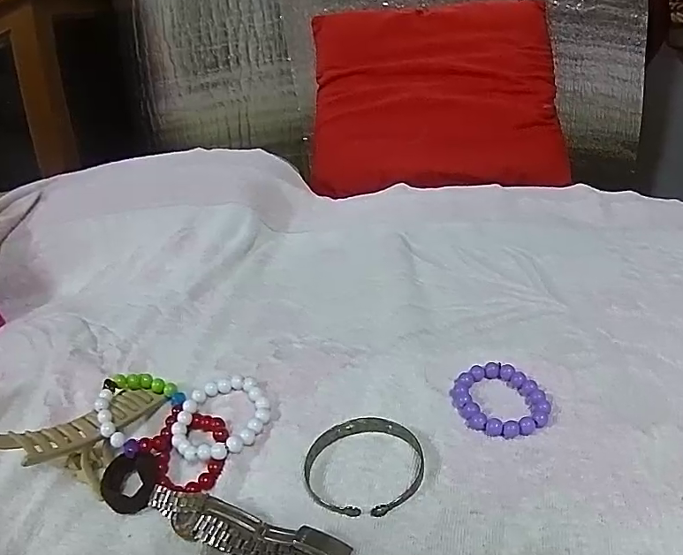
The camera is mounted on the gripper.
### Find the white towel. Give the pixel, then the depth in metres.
(653, 336), 0.34 m

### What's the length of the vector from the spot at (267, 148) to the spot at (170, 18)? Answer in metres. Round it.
0.35 m

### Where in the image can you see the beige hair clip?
(70, 446)

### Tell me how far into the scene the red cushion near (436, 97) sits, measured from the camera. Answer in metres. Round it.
0.81 m

